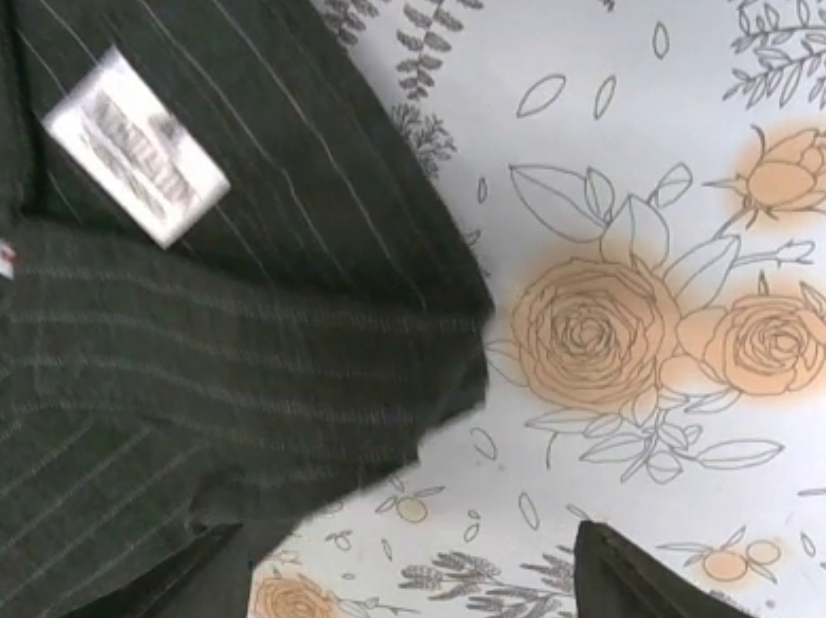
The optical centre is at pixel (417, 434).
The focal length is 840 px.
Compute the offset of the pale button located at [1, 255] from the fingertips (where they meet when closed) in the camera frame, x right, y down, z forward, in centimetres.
(-10.5, -6.5, 6.3)
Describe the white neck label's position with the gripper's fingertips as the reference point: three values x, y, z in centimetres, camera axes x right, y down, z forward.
(-6.9, -9.1, 4.1)
